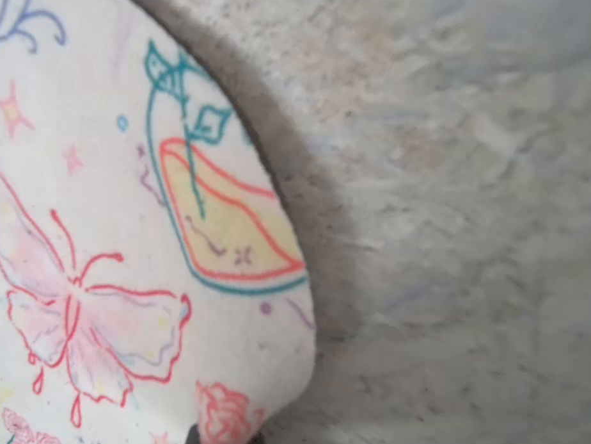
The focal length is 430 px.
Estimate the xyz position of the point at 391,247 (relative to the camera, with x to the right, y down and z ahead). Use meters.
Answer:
(0.015, 0.004, 0.074)

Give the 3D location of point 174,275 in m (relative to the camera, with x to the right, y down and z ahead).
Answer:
(-0.026, 0.011, 0.089)

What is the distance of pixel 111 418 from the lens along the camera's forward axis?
0.378 ft

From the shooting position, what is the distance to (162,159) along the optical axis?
7.9cm

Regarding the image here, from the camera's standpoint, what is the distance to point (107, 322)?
0.332ft

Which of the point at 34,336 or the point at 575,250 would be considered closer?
the point at 575,250

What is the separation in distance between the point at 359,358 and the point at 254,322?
21 mm

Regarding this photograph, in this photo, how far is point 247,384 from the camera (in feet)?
0.311

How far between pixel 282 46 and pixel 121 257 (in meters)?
0.055

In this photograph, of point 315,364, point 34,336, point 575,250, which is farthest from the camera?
point 34,336

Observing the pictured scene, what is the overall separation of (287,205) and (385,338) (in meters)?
0.028

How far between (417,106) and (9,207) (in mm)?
94

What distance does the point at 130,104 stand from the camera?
0.076m

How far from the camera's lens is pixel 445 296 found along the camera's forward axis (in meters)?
0.075

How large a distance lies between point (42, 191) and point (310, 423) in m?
0.076

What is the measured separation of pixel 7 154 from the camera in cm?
9.0

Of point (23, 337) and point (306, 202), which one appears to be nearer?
point (306, 202)

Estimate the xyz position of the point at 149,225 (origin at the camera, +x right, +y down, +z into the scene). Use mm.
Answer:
(-31, 1, 86)

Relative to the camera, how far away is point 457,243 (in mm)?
71

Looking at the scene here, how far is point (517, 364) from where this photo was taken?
7.6cm

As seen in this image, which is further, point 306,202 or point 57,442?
point 57,442

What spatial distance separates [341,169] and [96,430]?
103 mm

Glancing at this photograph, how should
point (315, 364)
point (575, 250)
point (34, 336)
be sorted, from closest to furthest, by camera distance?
1. point (575, 250)
2. point (315, 364)
3. point (34, 336)
